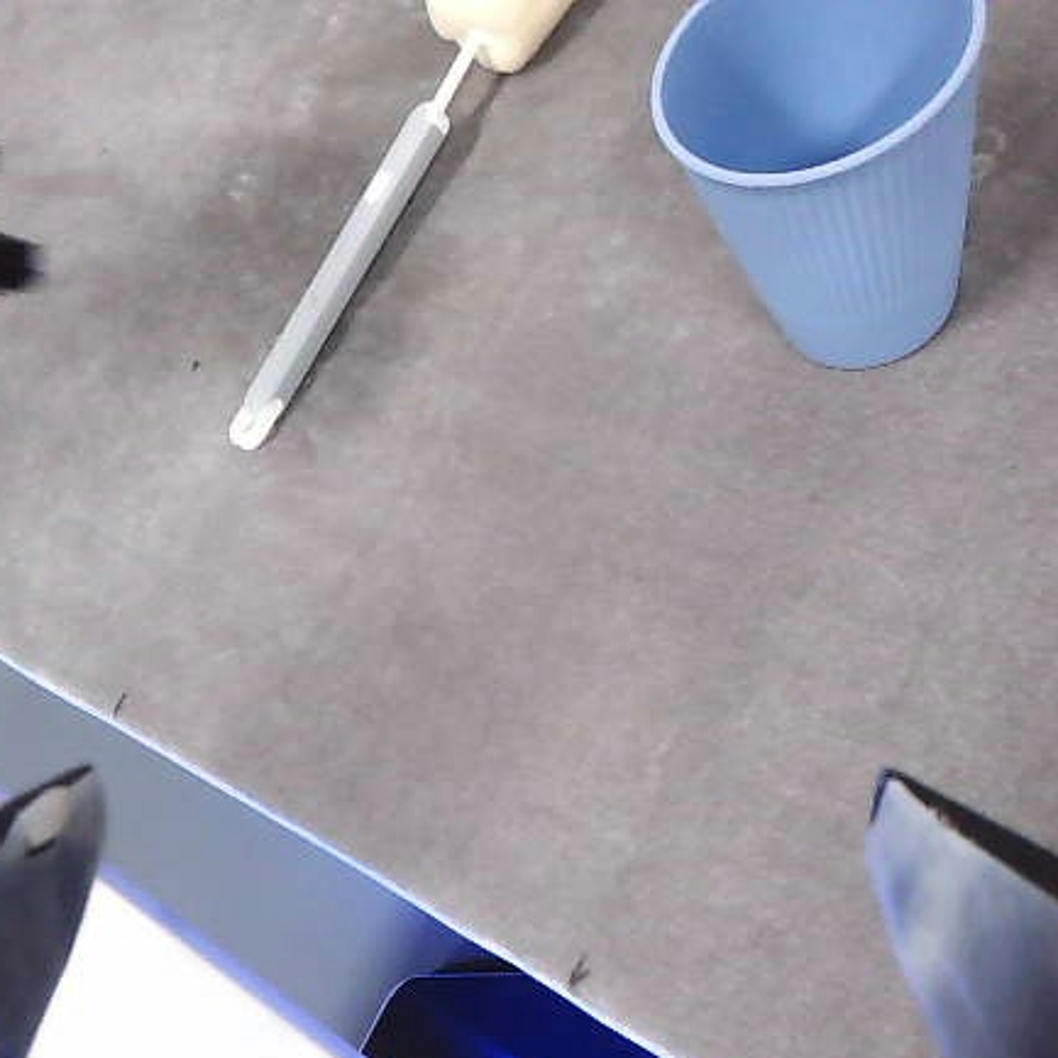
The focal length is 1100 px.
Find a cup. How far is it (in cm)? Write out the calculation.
Pixel: (827, 184)
Opposite edges: (695, 185), (971, 185)
Span in pixels = 971 - 695 = 276 px
Physical span ~ 7.5 cm
Depth = focal length * physical span / span in pixels = 1100 * 7.5 / 276 = 29.9 cm
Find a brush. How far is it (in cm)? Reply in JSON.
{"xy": [338, 267], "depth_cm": 45.1}
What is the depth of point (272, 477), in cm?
44.7
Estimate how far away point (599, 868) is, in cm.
33.2
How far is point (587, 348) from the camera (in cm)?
40.5
